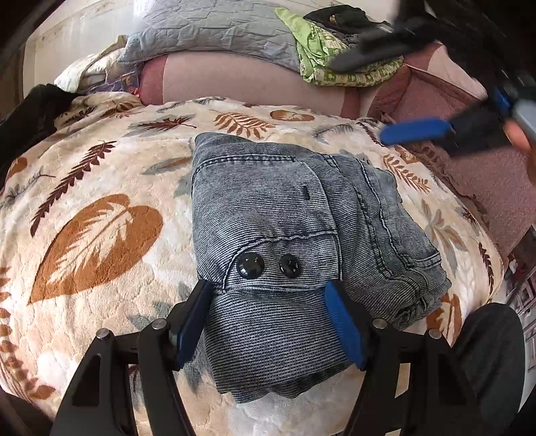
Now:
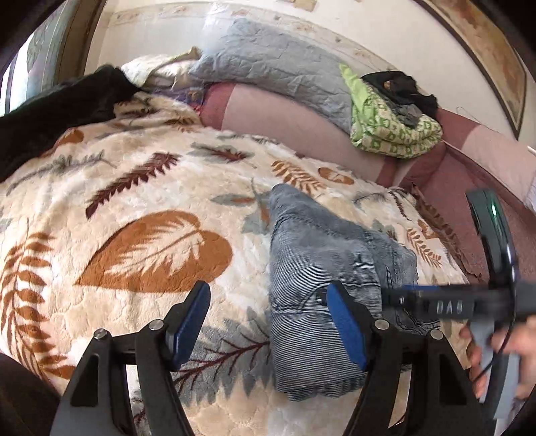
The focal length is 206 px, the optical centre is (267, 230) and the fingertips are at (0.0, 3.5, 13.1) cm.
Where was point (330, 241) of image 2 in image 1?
[261, 174]
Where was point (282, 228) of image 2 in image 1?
[195, 183]
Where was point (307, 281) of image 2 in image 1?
[227, 246]
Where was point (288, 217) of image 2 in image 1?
[202, 166]
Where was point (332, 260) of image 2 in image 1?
[260, 206]
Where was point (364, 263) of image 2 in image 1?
[313, 198]
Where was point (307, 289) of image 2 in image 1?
[226, 258]
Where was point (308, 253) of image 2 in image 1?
[225, 204]
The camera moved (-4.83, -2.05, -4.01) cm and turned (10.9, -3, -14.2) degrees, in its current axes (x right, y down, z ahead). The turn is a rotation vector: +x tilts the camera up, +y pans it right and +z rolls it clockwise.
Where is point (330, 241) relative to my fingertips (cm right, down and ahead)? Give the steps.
Same point in image 1: (261, 174)
Lens distortion: small
Corrected for the turn = (261, 174) rotated by (-10.9, 3, 14.2) degrees = (280, 216)
Shift in x = 280 − 330 = -50 px
Pixels from centre = 280 − 267 = 13 px
Depth = (focal length × move right − pixels from centre × move ahead) ÷ shift = (206 × (-4.83) − 13 × (-4.01)) ÷ (-50) = (-994.98 − (-52.13)) ÷ (-50) = -942.85 ÷ (-50) = 18.9 cm
Right of the camera ≈ 6.1 cm
Down from the camera ≈ 1.0 cm
Offset = (right, down, depth) − fingertips = (6.1, 1.0, 18.9) − (0.0, 3.5, 13.1) = (6.1, -2.5, 5.8) cm
Between the fingers? no
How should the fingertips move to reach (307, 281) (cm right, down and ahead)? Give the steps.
Same point in image 1: (227, 246)
Lens distortion: small
Corrected for the turn = (227, 246) rotated by (-10.9, 3, 14.2) degrees = (229, 276)
Shift in x = 229 − 307 = -78 px
Pixels from centre = 229 − 267 = -38 px
Depth = (focal length × move right − pixels from centre × move ahead) ÷ shift = (206 × (-4.83) − (-38) × (-4.01)) ÷ (-78) = (-994.98 − 152.38) ÷ (-78) = -1147.36 ÷ (-78) = 14.7 cm
Right of the camera ≈ 3.0 cm
Down from the camera ≈ 3.8 cm
Offset = (right, down, depth) − fingertips = (3.0, 3.8, 14.7) − (0.0, 3.5, 13.1) = (3.0, 0.3, 1.6) cm
Between the fingers? maybe
